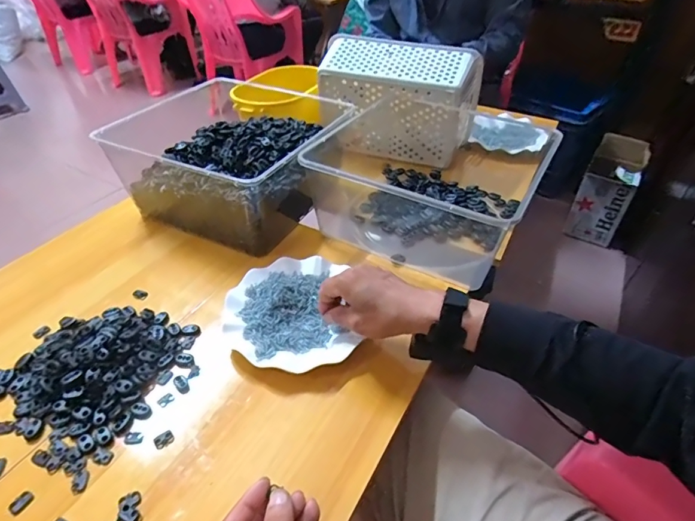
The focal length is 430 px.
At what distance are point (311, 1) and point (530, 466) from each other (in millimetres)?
2364

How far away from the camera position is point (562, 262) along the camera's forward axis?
1.549 m

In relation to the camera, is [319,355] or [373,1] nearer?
[319,355]

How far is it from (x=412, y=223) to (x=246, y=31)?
1.724 meters

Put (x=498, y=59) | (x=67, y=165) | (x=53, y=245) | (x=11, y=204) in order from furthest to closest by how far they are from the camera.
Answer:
1. (x=67, y=165)
2. (x=11, y=204)
3. (x=498, y=59)
4. (x=53, y=245)

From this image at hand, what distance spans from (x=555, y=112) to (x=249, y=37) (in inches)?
54.70

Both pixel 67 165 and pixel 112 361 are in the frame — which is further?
pixel 67 165

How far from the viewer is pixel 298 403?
0.471m

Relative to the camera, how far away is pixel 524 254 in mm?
1593

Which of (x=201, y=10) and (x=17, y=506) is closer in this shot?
(x=17, y=506)

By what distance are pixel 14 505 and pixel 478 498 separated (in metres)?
0.439

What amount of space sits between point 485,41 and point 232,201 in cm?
99.6

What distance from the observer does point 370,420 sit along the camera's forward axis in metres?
0.458

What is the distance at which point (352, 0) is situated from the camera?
173.9 cm

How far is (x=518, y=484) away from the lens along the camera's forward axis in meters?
0.444

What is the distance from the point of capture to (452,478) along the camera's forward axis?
47.3cm

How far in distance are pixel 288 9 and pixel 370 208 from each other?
5.764 ft

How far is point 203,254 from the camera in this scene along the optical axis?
66.5 cm

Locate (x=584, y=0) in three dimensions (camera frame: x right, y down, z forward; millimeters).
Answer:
(775, -853, 1411)

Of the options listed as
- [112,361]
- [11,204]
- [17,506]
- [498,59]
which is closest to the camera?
[17,506]

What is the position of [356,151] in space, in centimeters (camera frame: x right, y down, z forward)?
(1.8, -22.7, 89.6)

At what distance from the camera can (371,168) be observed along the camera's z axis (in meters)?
0.874

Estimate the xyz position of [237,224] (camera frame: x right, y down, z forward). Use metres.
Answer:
(-0.158, -0.052, 0.621)
